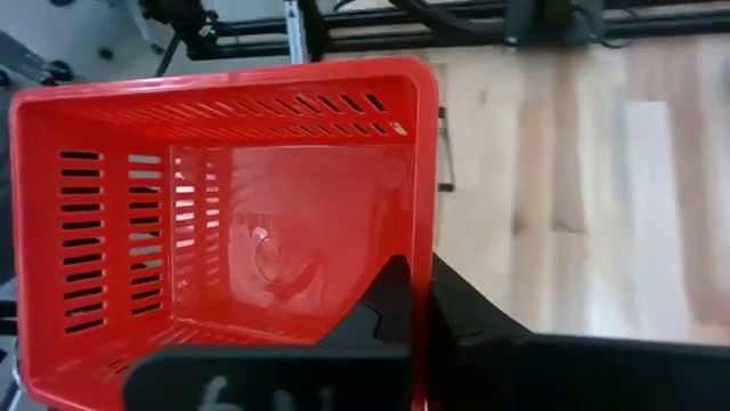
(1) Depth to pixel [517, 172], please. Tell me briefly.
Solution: Pixel [517, 172] is at a depth of 47.2 centimetres.
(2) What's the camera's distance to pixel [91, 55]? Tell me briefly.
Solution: The range from the camera to pixel [91, 55] is 219.9 centimetres.
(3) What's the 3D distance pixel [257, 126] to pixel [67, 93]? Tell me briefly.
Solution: The segment joining pixel [257, 126] and pixel [67, 93] has a length of 7.2 centimetres.
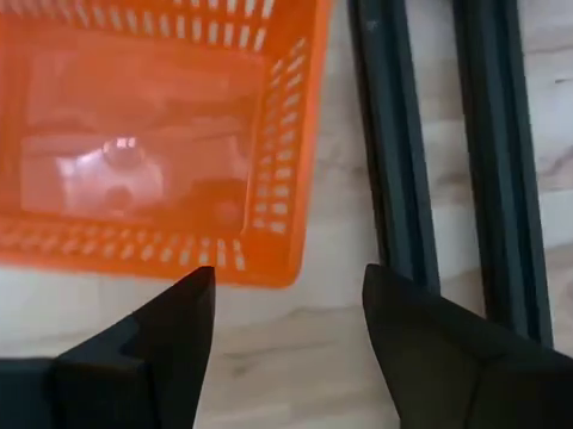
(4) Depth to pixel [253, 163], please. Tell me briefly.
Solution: Pixel [253, 163] is at a depth of 19.3 centimetres.
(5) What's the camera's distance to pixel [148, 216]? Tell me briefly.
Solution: The range from the camera to pixel [148, 216] is 18.6 centimetres.
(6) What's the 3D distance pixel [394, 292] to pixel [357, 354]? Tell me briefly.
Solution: The segment joining pixel [394, 292] and pixel [357, 354] has a length of 13.4 centimetres.
